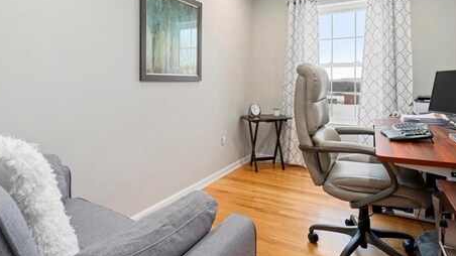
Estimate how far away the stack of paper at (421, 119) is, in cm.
194.1
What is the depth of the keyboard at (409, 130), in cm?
145.8
